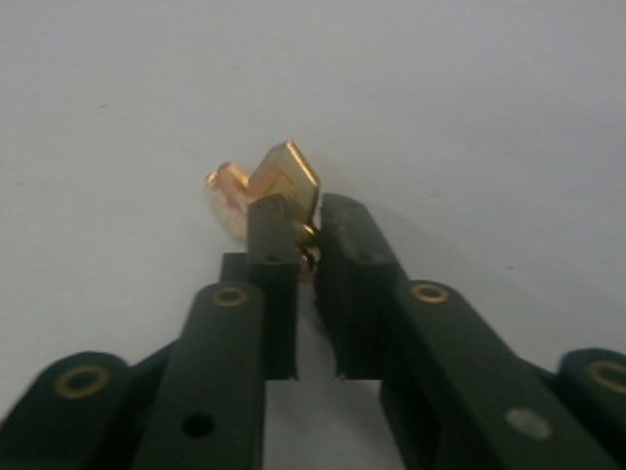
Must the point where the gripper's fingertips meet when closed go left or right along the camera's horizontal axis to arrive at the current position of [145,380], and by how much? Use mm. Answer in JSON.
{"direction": "left", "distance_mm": 23}

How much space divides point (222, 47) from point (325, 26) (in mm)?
39

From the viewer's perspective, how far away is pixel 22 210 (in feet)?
0.427

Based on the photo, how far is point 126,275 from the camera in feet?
0.387

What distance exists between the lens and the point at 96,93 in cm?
15.0

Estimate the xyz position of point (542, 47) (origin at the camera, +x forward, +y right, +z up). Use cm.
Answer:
(14.4, 7.4, 6.0)

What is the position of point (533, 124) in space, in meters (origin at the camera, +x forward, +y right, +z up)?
(0.132, 0.065, 0.033)

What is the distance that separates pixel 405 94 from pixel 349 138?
0.024 metres

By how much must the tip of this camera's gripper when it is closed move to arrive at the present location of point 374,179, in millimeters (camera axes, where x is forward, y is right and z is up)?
(14, 20, 23)

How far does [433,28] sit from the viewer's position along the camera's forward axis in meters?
0.151

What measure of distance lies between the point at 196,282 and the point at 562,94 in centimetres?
12.3

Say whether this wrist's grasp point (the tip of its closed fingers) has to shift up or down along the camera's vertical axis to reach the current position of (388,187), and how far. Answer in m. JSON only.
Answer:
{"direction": "up", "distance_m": 0.020}

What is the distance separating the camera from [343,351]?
81 mm

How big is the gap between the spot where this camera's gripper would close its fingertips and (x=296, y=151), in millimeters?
29

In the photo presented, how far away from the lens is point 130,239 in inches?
4.84

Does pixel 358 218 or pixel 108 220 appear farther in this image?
pixel 108 220

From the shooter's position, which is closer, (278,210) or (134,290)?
(278,210)

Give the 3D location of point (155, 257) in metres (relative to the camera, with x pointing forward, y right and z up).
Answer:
(0.120, -0.046, -0.007)

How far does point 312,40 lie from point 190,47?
4.6 cm

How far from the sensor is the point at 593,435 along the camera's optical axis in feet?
0.193

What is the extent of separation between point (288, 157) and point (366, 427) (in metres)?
0.065

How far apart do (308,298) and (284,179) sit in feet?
0.093

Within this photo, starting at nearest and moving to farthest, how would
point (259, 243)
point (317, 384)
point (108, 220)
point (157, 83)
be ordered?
point (259, 243)
point (317, 384)
point (108, 220)
point (157, 83)

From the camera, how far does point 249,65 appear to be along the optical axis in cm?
14.9

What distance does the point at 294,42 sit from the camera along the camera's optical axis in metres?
0.153

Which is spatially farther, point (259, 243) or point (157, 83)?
point (157, 83)

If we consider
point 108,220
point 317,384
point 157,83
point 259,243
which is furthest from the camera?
point 157,83
